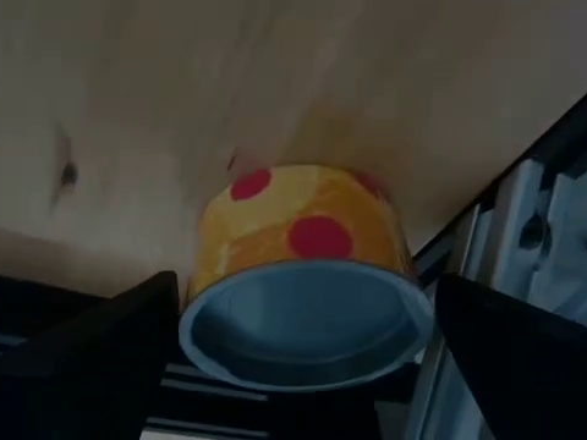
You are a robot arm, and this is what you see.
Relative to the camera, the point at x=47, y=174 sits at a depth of 10.8 centimetres.
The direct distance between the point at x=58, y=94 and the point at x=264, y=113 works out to 4.9 centimetres.
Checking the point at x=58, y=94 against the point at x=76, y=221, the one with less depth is the point at x=58, y=94.
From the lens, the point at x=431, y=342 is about 11.1 centimetres away.
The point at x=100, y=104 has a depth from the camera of 9.4 centimetres.
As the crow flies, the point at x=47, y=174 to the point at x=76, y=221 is 2.0 centimetres.
